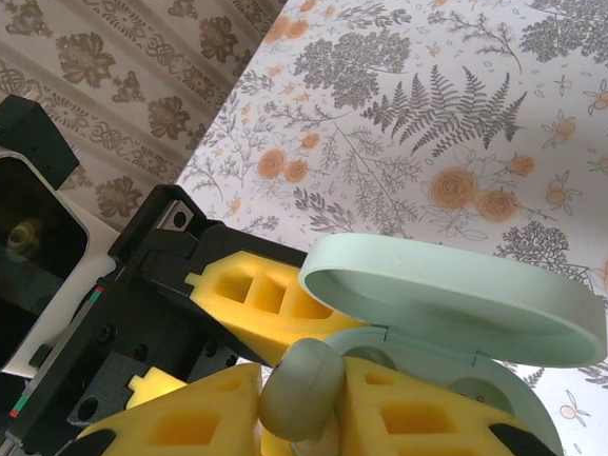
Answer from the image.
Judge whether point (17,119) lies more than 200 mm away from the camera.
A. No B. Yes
A. No
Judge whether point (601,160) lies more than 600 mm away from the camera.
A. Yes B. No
B. No
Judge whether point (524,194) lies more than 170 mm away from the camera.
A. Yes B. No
A. Yes
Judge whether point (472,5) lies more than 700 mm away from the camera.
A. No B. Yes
A. No
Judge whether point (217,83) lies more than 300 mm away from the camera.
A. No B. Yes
B. Yes
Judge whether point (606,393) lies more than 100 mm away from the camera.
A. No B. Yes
B. Yes
